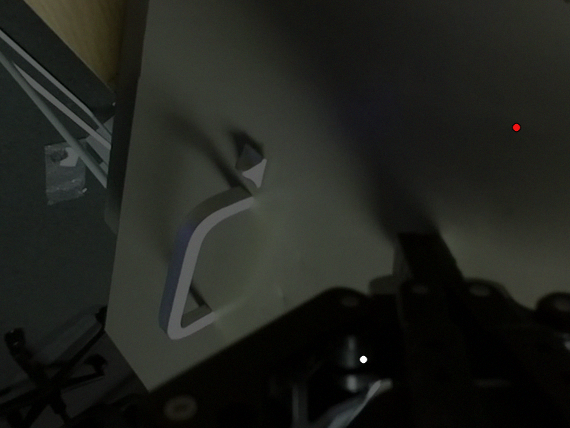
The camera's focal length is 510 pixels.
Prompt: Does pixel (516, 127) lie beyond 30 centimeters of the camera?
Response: No.

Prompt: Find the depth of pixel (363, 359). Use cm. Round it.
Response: Depth: 12 centimeters.

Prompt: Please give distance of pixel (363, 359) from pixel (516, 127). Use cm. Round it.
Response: Approximately 8 centimeters.

